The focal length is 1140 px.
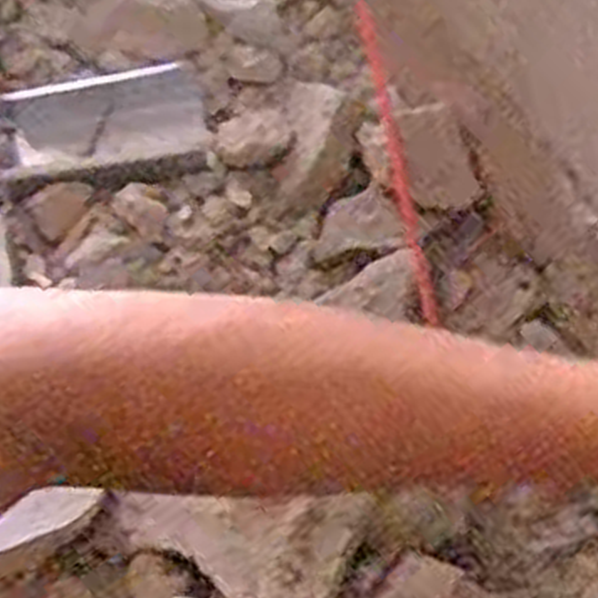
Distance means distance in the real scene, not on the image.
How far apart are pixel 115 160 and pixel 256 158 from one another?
0.098m

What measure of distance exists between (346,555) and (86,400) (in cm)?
34.4

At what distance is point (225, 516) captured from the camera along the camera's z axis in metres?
0.667

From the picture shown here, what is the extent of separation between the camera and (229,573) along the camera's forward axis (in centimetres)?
65.7

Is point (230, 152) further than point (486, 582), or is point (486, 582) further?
point (230, 152)

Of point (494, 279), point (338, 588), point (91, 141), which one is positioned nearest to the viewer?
point (338, 588)

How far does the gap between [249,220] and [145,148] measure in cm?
9.3

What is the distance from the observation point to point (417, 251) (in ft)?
2.509

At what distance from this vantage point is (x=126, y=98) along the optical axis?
32.77 inches

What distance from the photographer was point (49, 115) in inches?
33.03

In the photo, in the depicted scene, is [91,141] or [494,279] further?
[91,141]

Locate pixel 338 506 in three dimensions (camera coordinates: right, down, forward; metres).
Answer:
(0.023, 0.121, 0.659)

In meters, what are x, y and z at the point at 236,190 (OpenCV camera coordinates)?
(-0.044, -0.076, 0.805)

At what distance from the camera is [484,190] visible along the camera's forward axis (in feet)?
2.413

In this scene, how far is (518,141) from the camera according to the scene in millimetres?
698

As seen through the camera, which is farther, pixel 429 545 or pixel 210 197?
pixel 210 197

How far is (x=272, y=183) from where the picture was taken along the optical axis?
80.0 centimetres

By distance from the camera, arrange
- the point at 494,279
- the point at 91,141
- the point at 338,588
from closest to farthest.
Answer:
the point at 338,588 < the point at 494,279 < the point at 91,141

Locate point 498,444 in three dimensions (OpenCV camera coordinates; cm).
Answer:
(11.9, 8.7, 67.3)

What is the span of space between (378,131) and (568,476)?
26.9cm

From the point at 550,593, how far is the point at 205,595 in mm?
206

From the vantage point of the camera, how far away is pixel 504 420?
1.264 ft

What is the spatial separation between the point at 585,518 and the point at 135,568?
27.1cm
